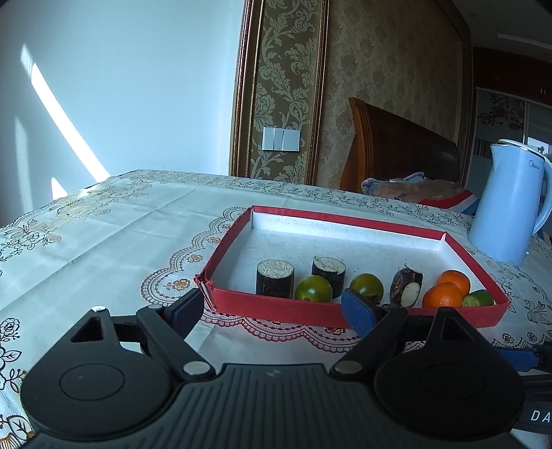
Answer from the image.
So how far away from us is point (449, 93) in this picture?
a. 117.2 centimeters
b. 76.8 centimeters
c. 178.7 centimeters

c.

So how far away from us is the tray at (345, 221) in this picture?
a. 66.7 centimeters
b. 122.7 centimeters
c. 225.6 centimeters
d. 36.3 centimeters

d.

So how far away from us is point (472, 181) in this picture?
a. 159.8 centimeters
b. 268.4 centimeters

b.

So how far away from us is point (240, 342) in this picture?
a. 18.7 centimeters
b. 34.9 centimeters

a.

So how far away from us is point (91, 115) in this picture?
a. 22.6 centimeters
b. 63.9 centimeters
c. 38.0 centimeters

b.

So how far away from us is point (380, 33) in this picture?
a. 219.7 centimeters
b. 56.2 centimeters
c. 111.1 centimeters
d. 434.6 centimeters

c.

